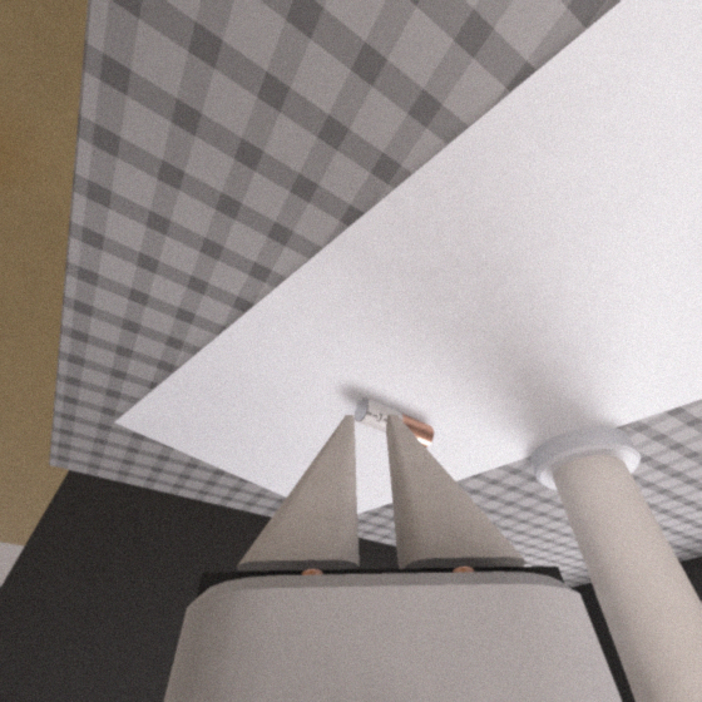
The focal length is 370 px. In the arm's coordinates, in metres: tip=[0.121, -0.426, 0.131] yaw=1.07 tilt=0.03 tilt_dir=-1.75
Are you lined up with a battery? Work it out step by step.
Battery: pixel (377, 419)
Spot straight below the gripper: (365, 258)
Error right in the picture ≈ 0.014 m
Error up in the picture ≈ -0.134 m
Picture right, in the arm's axes = (cos(yaw), sin(yaw)) = (cos(1.07), sin(1.07)) = (0.480, 0.877)
Picture up, in the arm's axes = (-sin(yaw), cos(yaw)) = (-0.877, 0.480)
Move = error right · picture right + error up · picture up = 0.014 · (0.480, 0.877) + (-0.134) · (-0.877, 0.480) = (0.124, -0.052) m
Goal = tip + move = (0.121, -0.426) + (0.124, -0.052) = (0.245, -0.478) m
Distance to move = √(0.124² + (-0.052)²) = 0.134 m
Lined up (within 0.02 m)? 0.134 ≥ 0.02, so no
